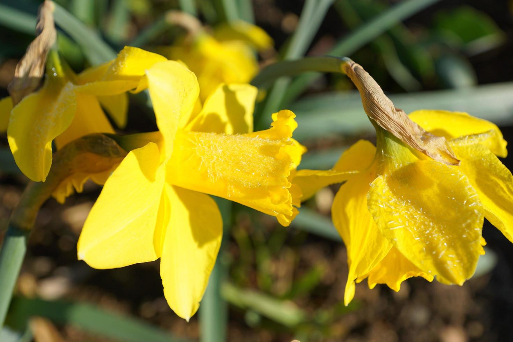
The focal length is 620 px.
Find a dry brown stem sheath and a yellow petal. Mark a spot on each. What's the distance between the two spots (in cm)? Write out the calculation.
Dry brown stem sheath: pixel (397, 118), depth ~ 17.7 cm
Yellow petal: pixel (358, 229), depth ~ 18.7 cm
Offset in the image plane ~ 3.4 cm
Depth offset = 18.7 - 17.7 = 1.0 cm
Total distance = sqrt(offset in the image plane**2 + depth offset**2) = sqrt(3.4**2 + 1.0**2) = 3.5 cm
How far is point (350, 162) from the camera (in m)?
0.196
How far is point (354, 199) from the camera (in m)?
0.189
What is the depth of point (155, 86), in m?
0.172
